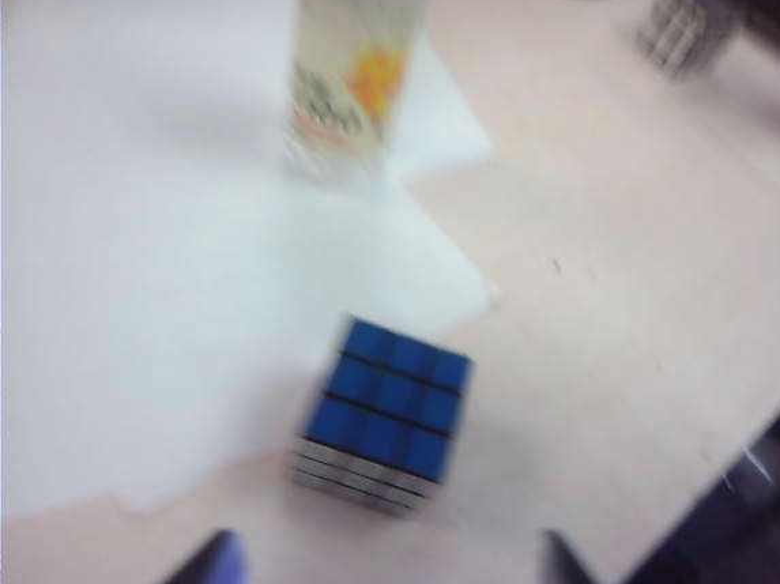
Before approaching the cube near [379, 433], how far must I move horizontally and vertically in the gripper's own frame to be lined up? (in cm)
1.8 cm to the left, 8.1 cm down
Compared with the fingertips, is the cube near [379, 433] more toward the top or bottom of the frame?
top
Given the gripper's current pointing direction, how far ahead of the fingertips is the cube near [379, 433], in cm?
roughly 11.4 cm
